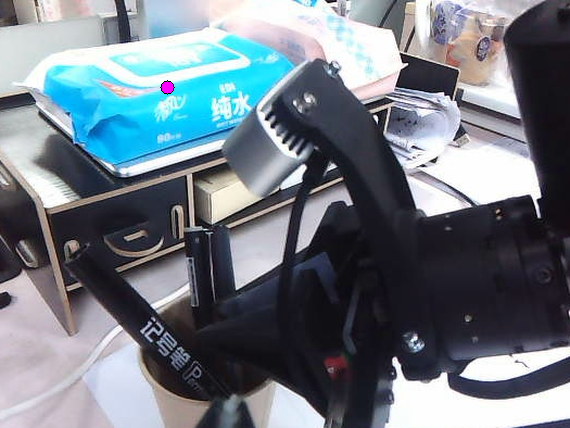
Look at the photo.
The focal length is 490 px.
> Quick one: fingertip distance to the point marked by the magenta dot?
Looks like 30.1cm.
